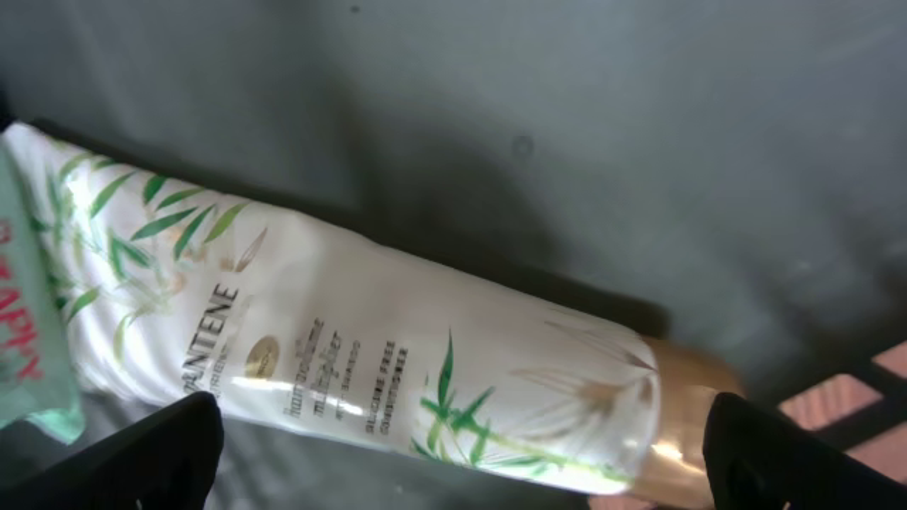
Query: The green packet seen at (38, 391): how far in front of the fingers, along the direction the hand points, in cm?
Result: 1.9cm
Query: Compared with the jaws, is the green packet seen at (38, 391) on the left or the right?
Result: Left
